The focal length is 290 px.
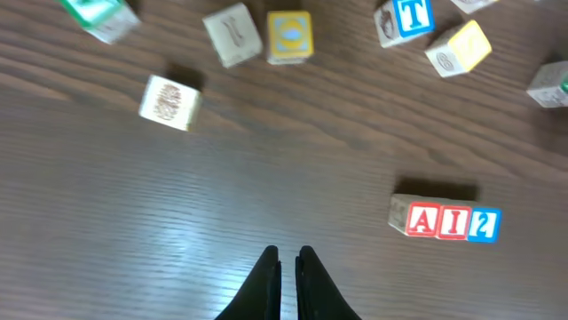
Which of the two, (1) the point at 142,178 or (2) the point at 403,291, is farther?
(2) the point at 403,291

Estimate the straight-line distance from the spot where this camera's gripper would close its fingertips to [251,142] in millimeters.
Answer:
152

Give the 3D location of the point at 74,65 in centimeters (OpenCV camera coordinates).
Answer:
(-15.4, -6.9, 20.8)

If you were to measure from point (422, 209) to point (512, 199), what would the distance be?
128mm

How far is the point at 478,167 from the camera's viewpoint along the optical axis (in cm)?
27.8

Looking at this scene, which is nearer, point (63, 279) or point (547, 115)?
point (63, 279)

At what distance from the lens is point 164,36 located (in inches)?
8.52

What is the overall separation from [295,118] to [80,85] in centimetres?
16.4

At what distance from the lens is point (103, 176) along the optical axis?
0.724 ft

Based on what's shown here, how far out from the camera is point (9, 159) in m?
0.208

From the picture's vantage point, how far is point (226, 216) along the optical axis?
24.1 centimetres

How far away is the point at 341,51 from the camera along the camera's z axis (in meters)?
0.241

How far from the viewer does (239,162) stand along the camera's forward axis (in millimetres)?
237

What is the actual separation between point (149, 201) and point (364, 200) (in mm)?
182

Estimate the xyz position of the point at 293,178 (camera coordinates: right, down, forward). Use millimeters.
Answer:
(6, 15, 247)

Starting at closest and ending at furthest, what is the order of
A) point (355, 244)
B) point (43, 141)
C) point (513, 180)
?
point (43, 141)
point (355, 244)
point (513, 180)

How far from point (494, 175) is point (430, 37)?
149mm

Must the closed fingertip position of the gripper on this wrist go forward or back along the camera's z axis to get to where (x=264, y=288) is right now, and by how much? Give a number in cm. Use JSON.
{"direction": "back", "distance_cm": 2.7}

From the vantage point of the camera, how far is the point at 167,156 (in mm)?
227

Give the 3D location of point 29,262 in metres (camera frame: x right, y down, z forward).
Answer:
(-0.196, 0.079, 0.219)

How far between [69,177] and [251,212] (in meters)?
0.141

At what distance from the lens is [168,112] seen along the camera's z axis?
0.195 m

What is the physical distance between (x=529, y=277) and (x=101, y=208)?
42.2 cm

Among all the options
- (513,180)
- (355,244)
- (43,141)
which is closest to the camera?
(43,141)

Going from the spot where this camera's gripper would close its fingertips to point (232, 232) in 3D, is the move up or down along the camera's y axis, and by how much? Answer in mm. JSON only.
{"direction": "down", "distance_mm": 27}

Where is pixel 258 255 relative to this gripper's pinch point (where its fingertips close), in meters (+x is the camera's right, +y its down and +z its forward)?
(-0.023, 0.049, 0.155)

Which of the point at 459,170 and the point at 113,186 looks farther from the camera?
the point at 459,170
